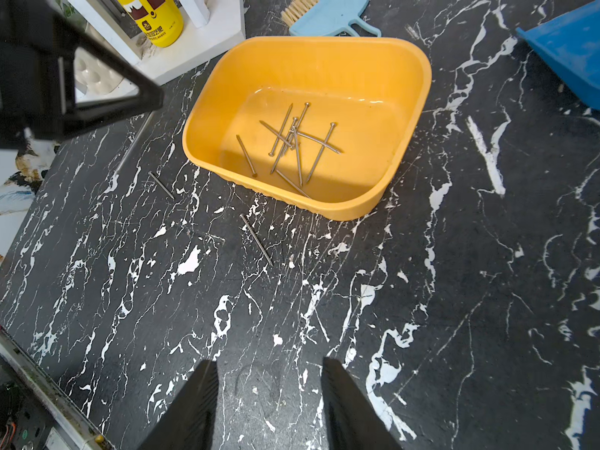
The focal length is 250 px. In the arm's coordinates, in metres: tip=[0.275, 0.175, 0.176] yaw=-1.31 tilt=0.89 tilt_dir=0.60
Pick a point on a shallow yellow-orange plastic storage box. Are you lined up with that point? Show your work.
Shallow yellow-orange plastic storage box: at (361, 80)
Where the gripper would land if it went straight down: (337, 347)
Offset right in the image ≈ 0.054 m
Offset up in the image ≈ 0.254 m
Image right, in the arm's axes = (cos(yaw), sin(yaw)) = (cos(-1.31), sin(-1.31)) = (0.258, -0.966)
Image up, in the arm's axes = (-sin(yaw), cos(yaw)) = (0.966, 0.258)
Move = offset right × image right + offset up × image up = 0.054 × (0.258, -0.966) + 0.254 × (0.966, 0.258) = (0.259, 0.013) m
Goal = tip + move = (0.275, 0.175) + (0.259, 0.013) = (0.534, 0.188) m
Length of the move = √(0.259² + 0.013²) = 0.259 m
Lined up (within 0.02 m)? 0.259 ≥ 0.02, so no
